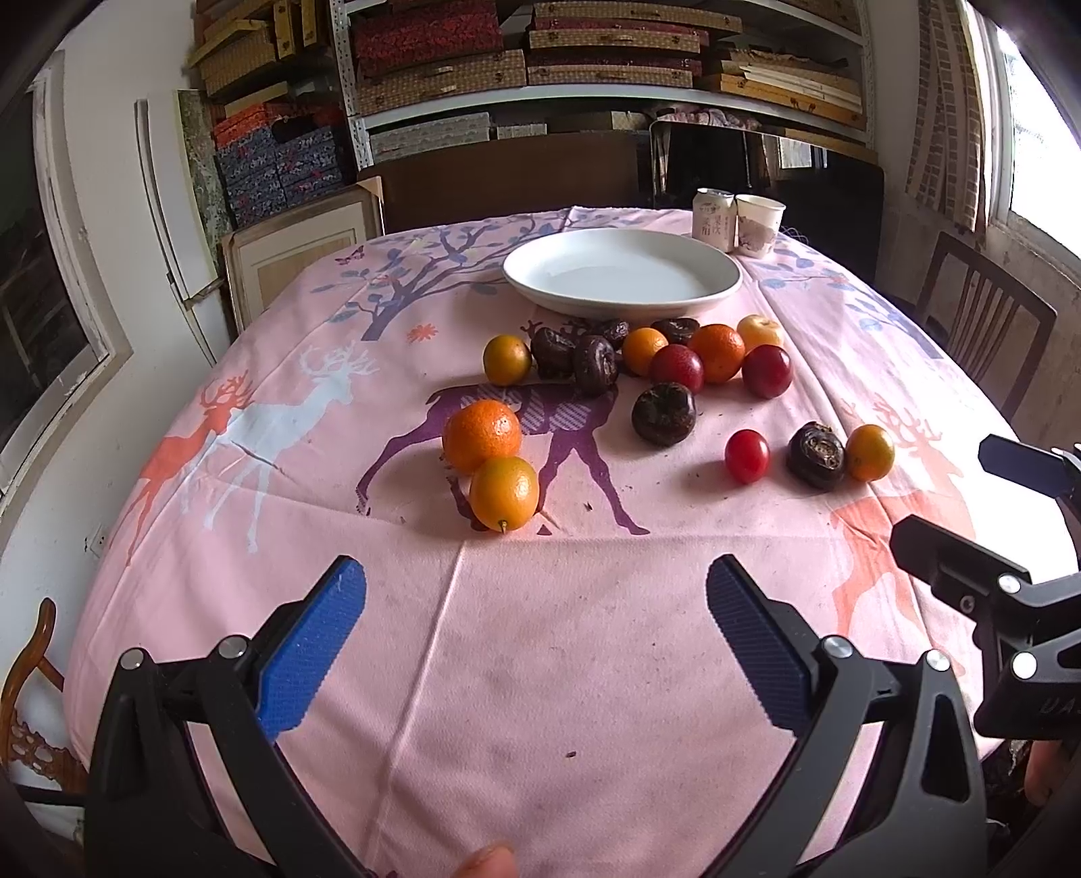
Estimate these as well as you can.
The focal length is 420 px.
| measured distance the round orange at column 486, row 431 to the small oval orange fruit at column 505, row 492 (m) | 0.04 |
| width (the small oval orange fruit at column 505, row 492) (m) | 0.03 |
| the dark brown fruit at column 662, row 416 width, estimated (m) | 0.04 |
